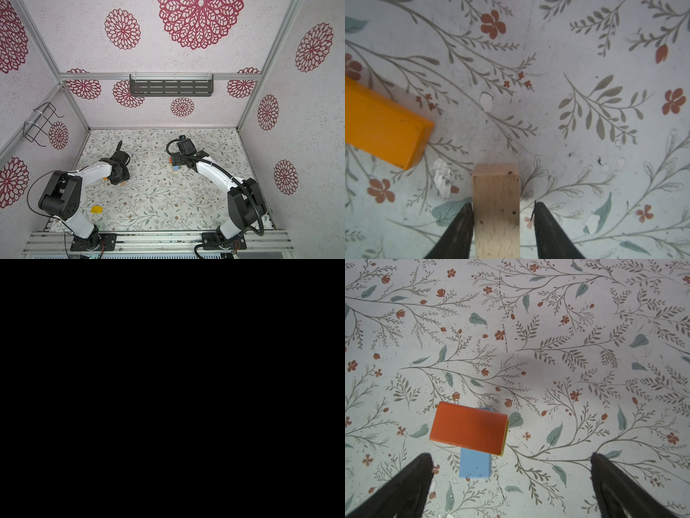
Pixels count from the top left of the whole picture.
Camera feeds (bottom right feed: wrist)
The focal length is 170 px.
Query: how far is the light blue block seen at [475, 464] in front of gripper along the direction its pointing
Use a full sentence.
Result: Counting only the direction the gripper points, the light blue block seen at [475, 464] is ahead of the jaw tips by 4.0 cm.
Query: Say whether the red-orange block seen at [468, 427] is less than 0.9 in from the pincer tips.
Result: No
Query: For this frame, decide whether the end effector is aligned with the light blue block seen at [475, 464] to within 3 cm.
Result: No
